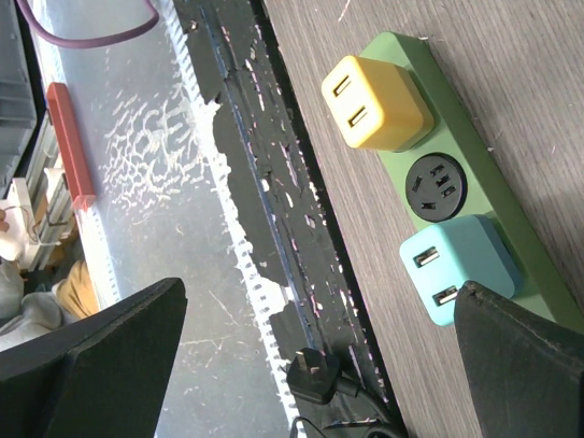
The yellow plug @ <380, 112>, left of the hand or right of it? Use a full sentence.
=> In the photo, the yellow plug @ <380, 112> is found to the right of the gripper.
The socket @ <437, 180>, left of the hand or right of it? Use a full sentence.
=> In the photo, the socket @ <437, 180> is found to the right of the gripper.
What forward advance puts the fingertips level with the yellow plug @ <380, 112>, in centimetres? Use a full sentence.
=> Only counting the approach direction, the yellow plug @ <380, 112> is forward of the fingertip plane by 9.3 cm.
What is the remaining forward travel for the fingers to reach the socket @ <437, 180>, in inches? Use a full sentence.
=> In the pointing direction, the distance still to close between the jaws and the socket @ <437, 180> is 3.7 in.
